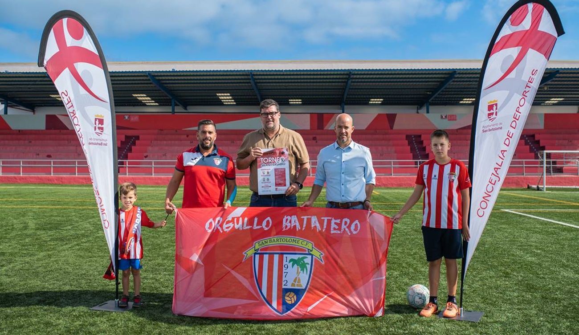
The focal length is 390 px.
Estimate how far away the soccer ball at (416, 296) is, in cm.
361.5
